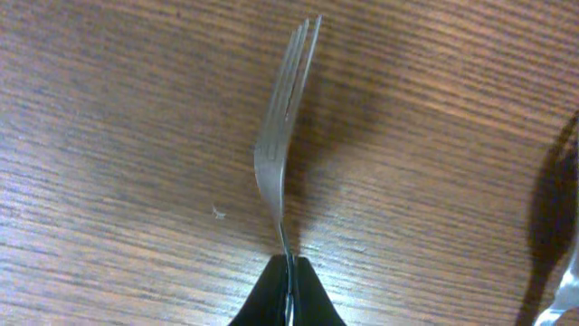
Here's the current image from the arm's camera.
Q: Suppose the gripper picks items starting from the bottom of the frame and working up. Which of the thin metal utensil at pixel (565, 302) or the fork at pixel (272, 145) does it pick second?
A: the fork
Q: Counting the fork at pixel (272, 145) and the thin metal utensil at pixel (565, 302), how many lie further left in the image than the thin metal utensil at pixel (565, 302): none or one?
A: one
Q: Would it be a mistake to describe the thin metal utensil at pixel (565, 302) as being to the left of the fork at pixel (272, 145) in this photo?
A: yes
